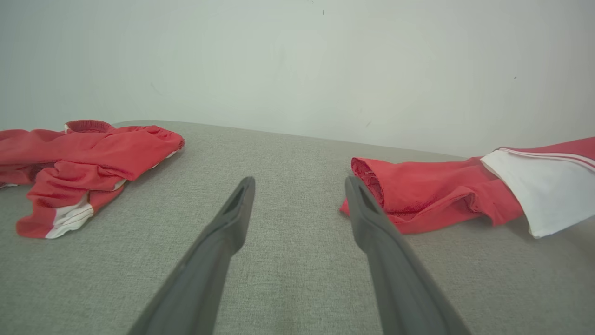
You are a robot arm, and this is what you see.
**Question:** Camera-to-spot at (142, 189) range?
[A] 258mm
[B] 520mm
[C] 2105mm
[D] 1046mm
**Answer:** [A] 258mm

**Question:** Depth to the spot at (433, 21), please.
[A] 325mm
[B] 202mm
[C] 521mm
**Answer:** [C] 521mm

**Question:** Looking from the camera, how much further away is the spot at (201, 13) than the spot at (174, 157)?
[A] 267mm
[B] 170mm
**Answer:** [B] 170mm

